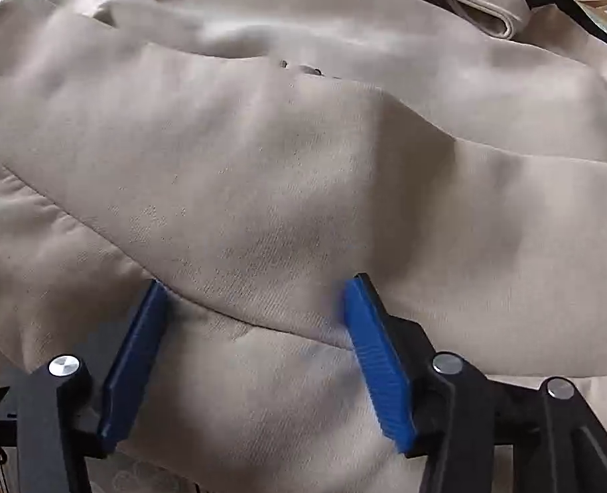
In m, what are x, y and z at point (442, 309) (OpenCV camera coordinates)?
(0.044, 0.020, 0.123)

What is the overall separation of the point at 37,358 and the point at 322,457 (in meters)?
0.085

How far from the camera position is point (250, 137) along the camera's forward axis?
5.34 inches

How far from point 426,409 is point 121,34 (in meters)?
0.199

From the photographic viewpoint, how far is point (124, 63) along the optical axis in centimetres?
15.5

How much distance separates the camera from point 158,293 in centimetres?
10.6

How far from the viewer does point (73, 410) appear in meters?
0.065

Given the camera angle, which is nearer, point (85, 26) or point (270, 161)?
point (270, 161)

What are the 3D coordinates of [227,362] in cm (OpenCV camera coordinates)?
(-2.0, 3.3, 10.9)

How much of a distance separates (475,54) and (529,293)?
14.8cm

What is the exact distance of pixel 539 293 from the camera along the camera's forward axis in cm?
12.1

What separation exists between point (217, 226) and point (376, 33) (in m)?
0.151

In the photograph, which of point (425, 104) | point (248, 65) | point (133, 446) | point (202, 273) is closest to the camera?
point (133, 446)

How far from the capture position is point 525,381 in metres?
0.110

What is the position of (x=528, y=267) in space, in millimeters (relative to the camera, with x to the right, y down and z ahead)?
(77, 9, 125)

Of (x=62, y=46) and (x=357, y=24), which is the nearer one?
(x=62, y=46)

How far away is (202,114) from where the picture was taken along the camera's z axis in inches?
5.60

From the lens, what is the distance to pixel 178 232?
0.412 ft

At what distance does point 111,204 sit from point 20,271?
40 millimetres

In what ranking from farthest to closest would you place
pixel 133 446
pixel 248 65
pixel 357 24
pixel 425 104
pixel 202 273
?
pixel 357 24
pixel 425 104
pixel 248 65
pixel 202 273
pixel 133 446

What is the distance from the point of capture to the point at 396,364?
0.274 ft

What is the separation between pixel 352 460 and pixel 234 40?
0.184 metres

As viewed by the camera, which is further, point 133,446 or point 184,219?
point 184,219
